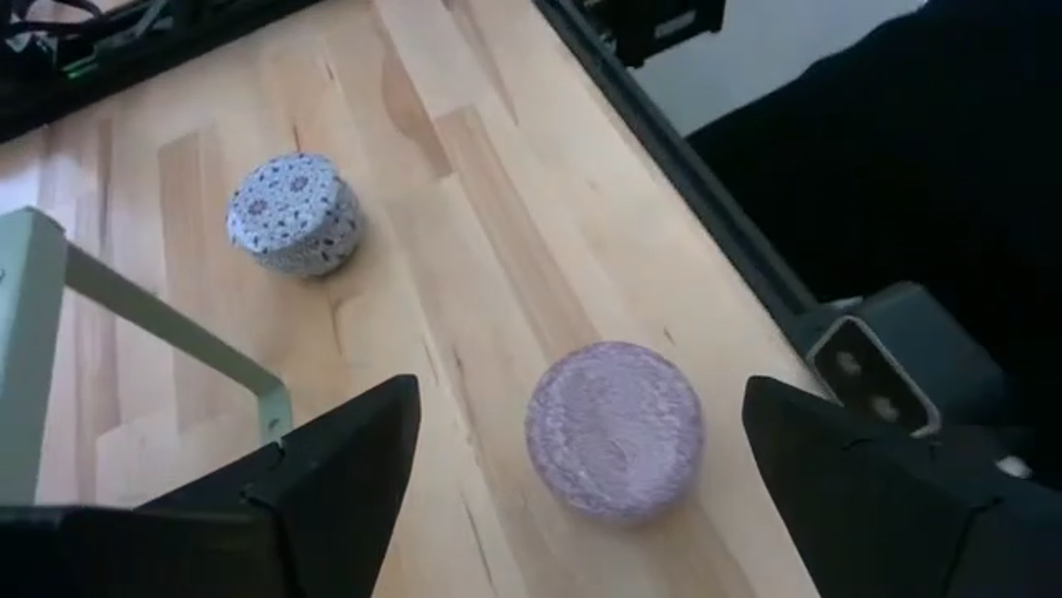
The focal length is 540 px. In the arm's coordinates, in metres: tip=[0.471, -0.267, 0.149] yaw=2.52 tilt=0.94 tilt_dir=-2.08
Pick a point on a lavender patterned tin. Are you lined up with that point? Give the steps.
Lavender patterned tin: at (618, 431)
Where the gripper would land if lowered vertically: (604, 494)
Gap right in the image ≈ 0.007 m
Gap up in the image ≈ 0.020 m
Image right, in the arm's axes = (cos(yaw), sin(yaw)) = (cos(2.52), sin(2.52)) = (-0.813, 0.582)
Image up, in the arm's axes = (-sin(yaw), cos(yaw)) = (-0.582, -0.813)
Move = gap right × image right + gap up × image up = 0.007 × (-0.813, 0.582) + 0.020 × (-0.582, -0.813) = (-0.017, -0.012) m
New position = tip + move = (0.471, -0.267) + (-0.017, -0.012) = (0.454, -0.279) m
Distance to move = √((-0.017)² + (-0.012)²) = 0.021 m
Lined up (within 0.02 m)? 0.021 ≥ 0.02, so no
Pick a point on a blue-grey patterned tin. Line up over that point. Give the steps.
Blue-grey patterned tin: at (294, 211)
Where the gripper would land if lowered vertically: (604, 494)
Gap right in the image ≈ -0.137 m
Gap up in the image ≈ 0.132 m
Image right, in the arm's axes = (cos(yaw), sin(yaw)) = (cos(2.52), sin(2.52)) = (-0.813, 0.582)
Image up, in the arm's axes = (-sin(yaw), cos(yaw)) = (-0.582, -0.813)
Move = gap right × image right + gap up × image up = -0.137 × (-0.813, 0.582) + 0.132 × (-0.582, -0.813) = (0.035, -0.187) m
New position = tip + move = (0.471, -0.267) + (0.035, -0.187) = (0.506, -0.454) m
Distance to move = √(0.035² + (-0.187)²) = 0.190 m
Lined up before moving (within 0.02 m)? 0.190 ≥ 0.02, so no
